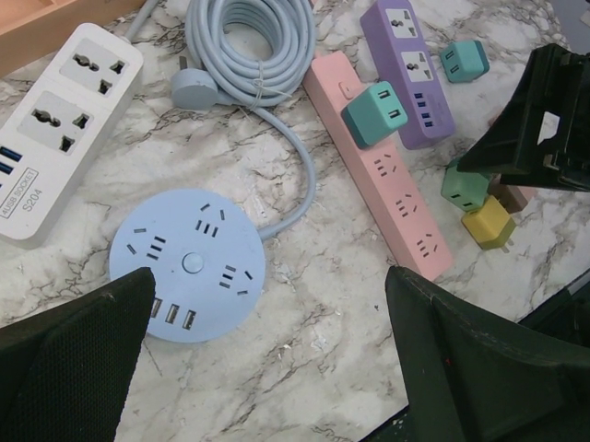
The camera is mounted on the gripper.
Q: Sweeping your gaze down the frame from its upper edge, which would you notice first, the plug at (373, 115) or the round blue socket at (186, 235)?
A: The plug
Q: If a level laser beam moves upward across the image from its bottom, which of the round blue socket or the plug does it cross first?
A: The round blue socket
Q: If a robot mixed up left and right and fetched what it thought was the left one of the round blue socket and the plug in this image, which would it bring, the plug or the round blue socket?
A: The plug
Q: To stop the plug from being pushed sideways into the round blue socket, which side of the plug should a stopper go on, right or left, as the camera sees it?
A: Left
